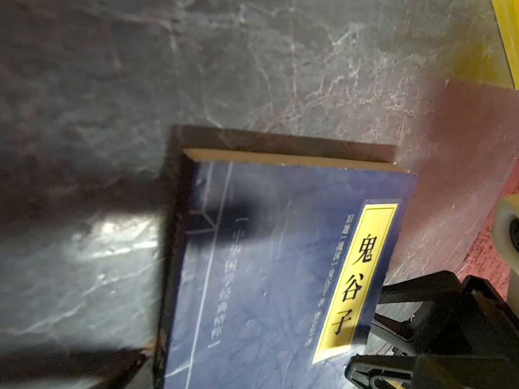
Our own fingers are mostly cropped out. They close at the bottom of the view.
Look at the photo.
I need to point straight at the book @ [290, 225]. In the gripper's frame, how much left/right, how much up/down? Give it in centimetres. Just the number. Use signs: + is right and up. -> +0.4, +3.8
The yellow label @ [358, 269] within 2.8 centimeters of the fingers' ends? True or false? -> false
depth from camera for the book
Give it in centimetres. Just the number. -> 10.2
